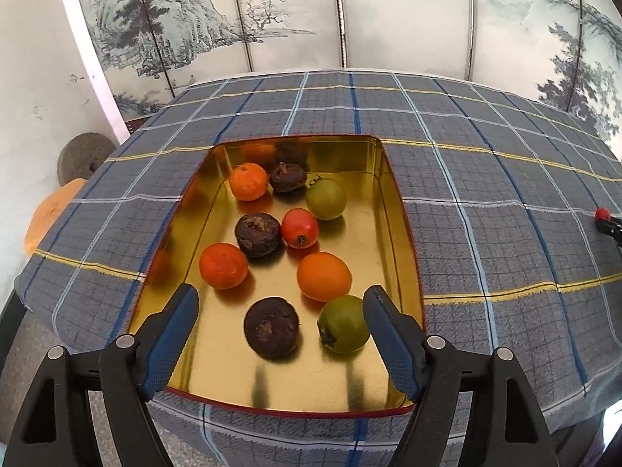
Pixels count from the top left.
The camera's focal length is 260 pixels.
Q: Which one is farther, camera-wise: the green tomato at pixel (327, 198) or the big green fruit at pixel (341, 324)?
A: The green tomato is further away.
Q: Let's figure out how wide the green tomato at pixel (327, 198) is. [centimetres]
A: I'd estimate 3.6 cm.
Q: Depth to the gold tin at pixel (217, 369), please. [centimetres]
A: About 16.3 cm from the camera.
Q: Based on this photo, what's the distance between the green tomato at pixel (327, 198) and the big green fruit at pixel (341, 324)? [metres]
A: Somewhere around 0.111 m.
